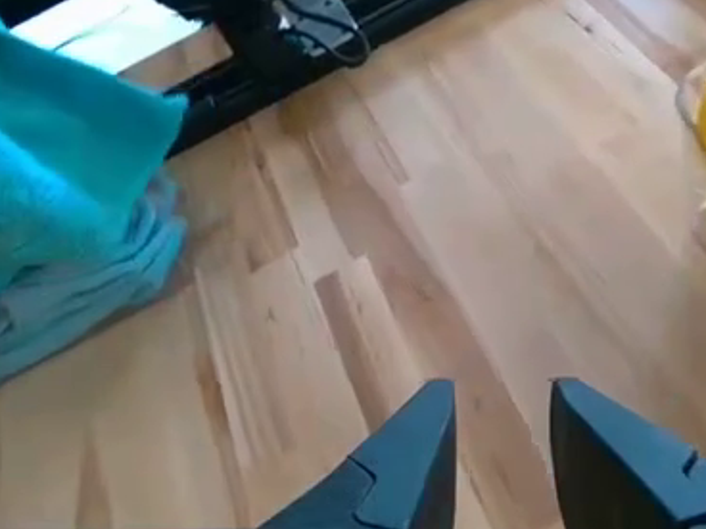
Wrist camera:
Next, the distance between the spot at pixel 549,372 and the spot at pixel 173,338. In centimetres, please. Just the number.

29

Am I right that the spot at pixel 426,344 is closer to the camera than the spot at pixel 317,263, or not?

Yep

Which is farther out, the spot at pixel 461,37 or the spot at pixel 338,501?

spot at pixel 461,37

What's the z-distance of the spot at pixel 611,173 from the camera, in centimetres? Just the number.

42

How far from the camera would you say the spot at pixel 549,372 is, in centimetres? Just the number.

36

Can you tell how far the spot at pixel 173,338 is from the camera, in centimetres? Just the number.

50

